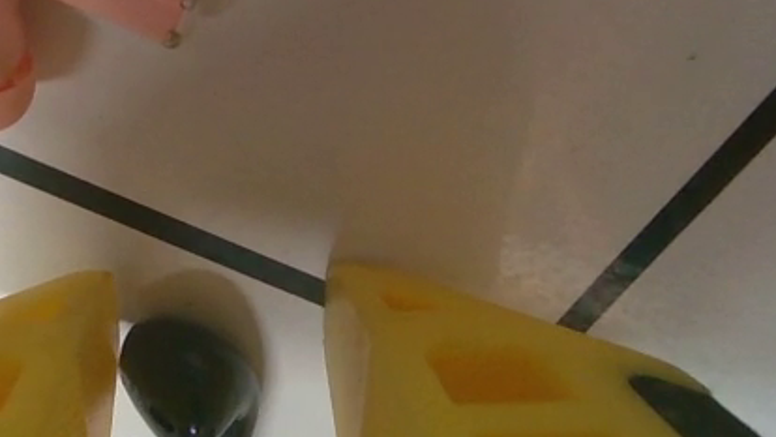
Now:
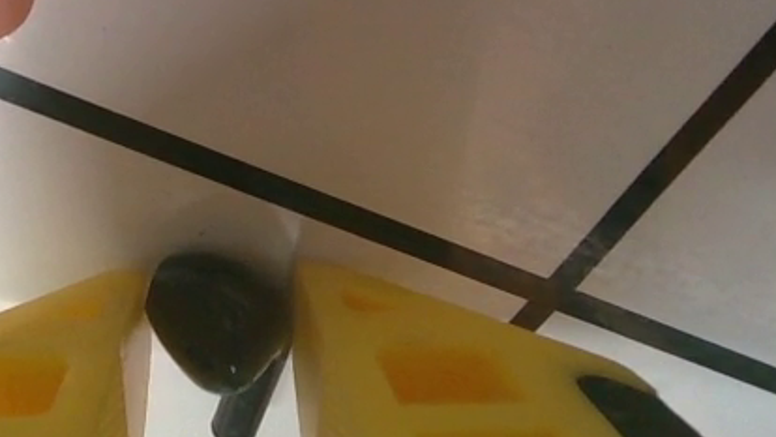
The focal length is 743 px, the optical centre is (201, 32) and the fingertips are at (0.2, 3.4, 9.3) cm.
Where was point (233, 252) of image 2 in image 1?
[211, 321]
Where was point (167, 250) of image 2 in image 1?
[156, 316]
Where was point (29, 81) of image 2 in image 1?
[31, 161]
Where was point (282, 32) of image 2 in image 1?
[264, 128]
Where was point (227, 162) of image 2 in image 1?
[213, 240]
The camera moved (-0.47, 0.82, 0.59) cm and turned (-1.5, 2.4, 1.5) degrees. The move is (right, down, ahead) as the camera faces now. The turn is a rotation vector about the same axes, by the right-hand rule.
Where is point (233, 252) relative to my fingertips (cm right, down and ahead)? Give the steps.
Match in image 1: (211, 321)
Lens distortion: small
With the camera's turn undone = (211, 321) rotated by (1.5, -2.4, -1.5) degrees = (187, 299)
Shift in y = 299 - 252 = 47 px
Pixels from centre = 299 - 32 = 267 px
Depth = (focal length × move down - pixels from centre × move ahead) / shift = (743 × 0.82 - 267 × 0.59) / 47 = (609.26 - 157.53) / 47 = 451.73 / 47 = 9.6 cm
Right of the camera = (x - centre x) × depth / focal length = (233 - 201) × 9.6 / 743 = 0.4 cm
Down from the camera = (y - centre y) × depth / focal length = (252 - 32) × 9.6 / 743 = 2.8 cm
From the fingertips = (right, down, depth) - fingertips = (0.4, 2.8, 9.6) - (0.2, 3.4, 9.3) = (0.2, -0.6, 0.3) cm
Would the fingertips close on that exact spot? maybe
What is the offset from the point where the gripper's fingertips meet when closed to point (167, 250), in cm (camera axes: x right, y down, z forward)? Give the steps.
Match in image 1: (156, 316)
Lens distortion: small
With the camera's turn undone = (156, 316) rotated by (1.5, -2.4, -1.5) degrees = (132, 296)
Shift in y = 296 - 250 = 46 px
Pixels from centre = 296 - 32 = 264 px
Depth = (focal length × move down - pixels from centre × move ahead) / shift = (743 × 0.82 - 264 × 0.59) / 46 = (609.26 - 155.76) / 46 = 453.5 / 46 = 9.9 cm
Right of the camera = (x - centre x) × depth / focal length = (167 - 201) × 9.9 / 743 = -0.5 cm
Down from the camera = (y - centre y) × depth / focal length = (250 - 32) × 9.9 / 743 = 2.9 cm
From the fingertips = (right, down, depth) - fingertips = (-0.5, 2.9, 9.9) - (0.2, 3.4, 9.3) = (-0.7, -0.5, 0.6) cm
Would the fingertips close on that exact spot? maybe
